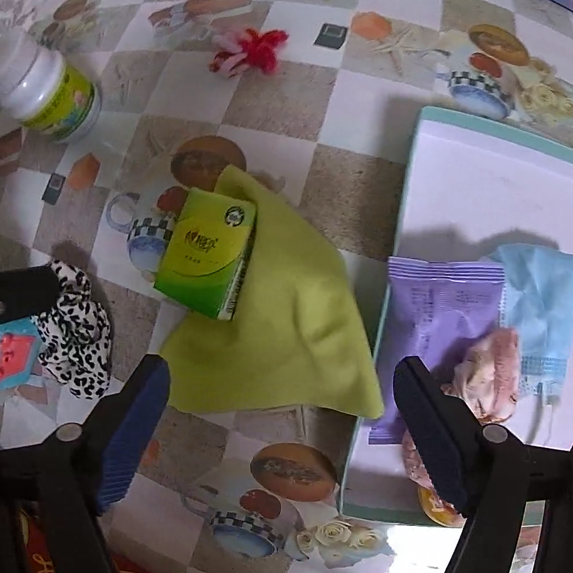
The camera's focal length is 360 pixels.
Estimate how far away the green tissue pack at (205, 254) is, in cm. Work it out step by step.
True size ~ 6.3 cm
Edges: (191, 308), (222, 195)
Size in the image = sqrt((222 - 191)**2 + (308 - 195)**2) = 117 px
Depth = focal length * true size / size in the image = 360 * 6.3 / 117 = 19.4 cm
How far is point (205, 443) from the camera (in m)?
0.20
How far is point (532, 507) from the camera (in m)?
0.16
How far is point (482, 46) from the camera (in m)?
0.21
